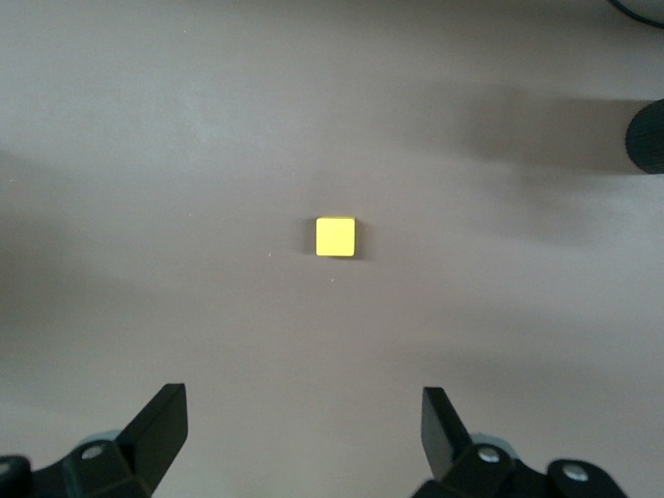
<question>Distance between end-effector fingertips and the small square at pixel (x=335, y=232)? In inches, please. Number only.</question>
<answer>14.8</answer>
